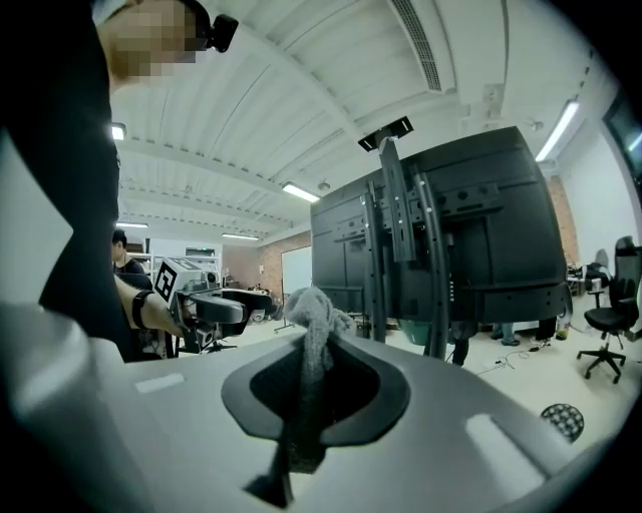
Report the depth value at the grey cloth @ [313, 354]. Use meters. Number only. -> 0.081
Of the point at [397, 169] and the point at [286, 263], which has the smaller depth? -> point at [397, 169]
Tell me how far into the scene the point at [350, 226] sits, measured from the camera. Use meters. Number only. -> 0.659
Depth to the point at [384, 188], please. Use meters. Number only. -> 0.636
Range to the point at [324, 254] (meters)? Number only. -> 0.900
Tell me the distance from the camera to the point at [412, 147]. Use meters. Number only. -> 1.673
